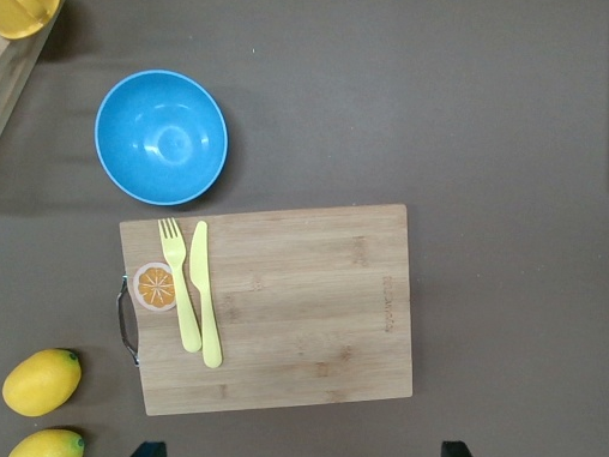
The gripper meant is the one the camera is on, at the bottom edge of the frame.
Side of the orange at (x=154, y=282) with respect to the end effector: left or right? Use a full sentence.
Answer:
The side of the gripper that the orange at (x=154, y=282) is on is the left.
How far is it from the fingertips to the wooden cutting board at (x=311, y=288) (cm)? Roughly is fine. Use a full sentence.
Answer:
From the end effector fingertips to the wooden cutting board it is 38 cm.
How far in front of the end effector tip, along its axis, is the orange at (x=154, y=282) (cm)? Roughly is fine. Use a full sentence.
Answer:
The axial distance from the jaws to the orange at (x=154, y=282) is 37 cm.
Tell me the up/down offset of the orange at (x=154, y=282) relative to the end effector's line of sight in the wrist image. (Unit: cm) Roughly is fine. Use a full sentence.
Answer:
Aligning the fingers with the orange at (x=154, y=282), as seen in the wrist camera, takes a vertical move of 2 cm up.
